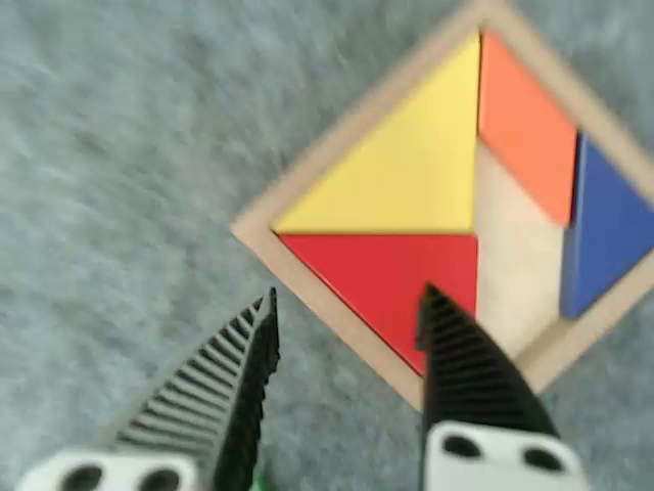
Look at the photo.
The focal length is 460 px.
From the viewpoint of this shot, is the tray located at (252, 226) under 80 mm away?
No.
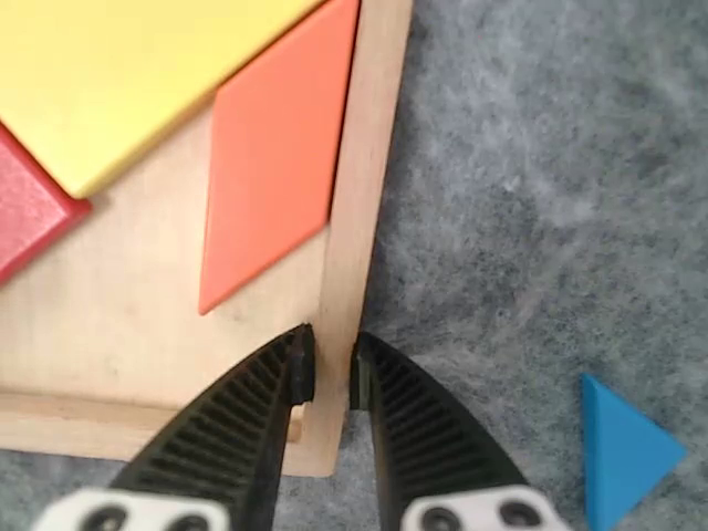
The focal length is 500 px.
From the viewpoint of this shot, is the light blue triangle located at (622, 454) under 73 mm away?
No.
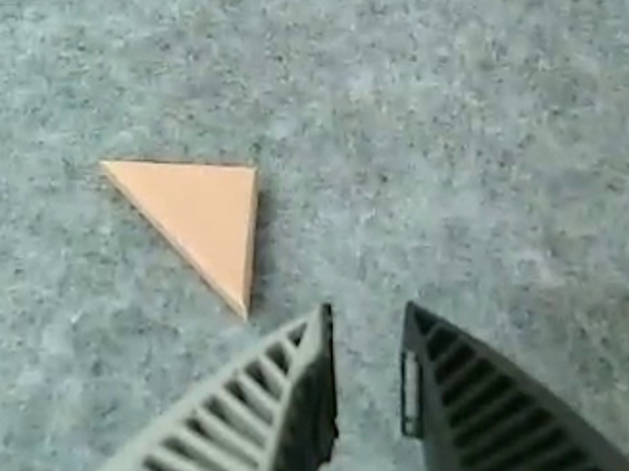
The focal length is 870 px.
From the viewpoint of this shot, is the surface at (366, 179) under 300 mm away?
Yes.
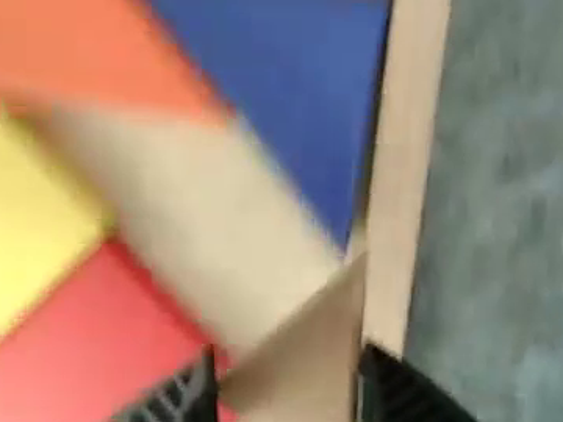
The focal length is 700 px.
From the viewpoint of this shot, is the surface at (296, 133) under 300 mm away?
Yes.
